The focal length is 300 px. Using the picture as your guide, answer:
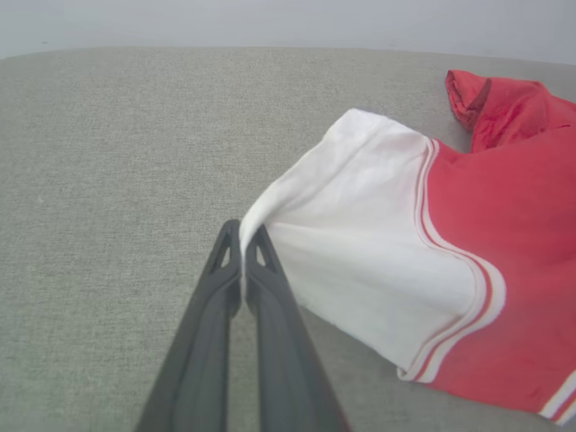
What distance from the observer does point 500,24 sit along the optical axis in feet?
1.809

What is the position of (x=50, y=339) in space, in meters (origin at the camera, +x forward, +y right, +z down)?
(0.151, -0.133, 0.070)

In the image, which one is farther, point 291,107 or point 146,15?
point 146,15

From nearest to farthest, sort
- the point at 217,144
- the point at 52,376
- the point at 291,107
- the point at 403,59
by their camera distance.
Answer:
1. the point at 52,376
2. the point at 217,144
3. the point at 291,107
4. the point at 403,59

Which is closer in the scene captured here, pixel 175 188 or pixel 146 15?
pixel 175 188

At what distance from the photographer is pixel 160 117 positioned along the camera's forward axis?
25.4 centimetres

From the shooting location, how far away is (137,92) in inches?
10.85

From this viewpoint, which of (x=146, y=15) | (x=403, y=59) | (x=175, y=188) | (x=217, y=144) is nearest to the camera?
(x=175, y=188)

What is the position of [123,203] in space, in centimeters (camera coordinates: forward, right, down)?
(20.0, -11.7, -0.9)

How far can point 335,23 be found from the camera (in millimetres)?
507

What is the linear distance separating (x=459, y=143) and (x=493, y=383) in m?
0.193

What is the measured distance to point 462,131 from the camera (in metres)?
0.289

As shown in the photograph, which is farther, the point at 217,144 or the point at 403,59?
the point at 403,59

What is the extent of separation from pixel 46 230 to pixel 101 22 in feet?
1.467

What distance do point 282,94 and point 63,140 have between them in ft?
0.670

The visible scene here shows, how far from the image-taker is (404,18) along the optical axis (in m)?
0.518

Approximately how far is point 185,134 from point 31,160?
12.6cm

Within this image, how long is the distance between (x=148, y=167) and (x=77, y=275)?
3.65 inches

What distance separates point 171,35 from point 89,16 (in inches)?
5.29

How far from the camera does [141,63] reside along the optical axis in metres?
0.312

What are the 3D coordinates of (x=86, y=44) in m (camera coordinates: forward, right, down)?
(0.464, -0.350, -0.301)

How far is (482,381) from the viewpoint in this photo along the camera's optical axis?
167 millimetres

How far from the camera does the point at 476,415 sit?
169 millimetres
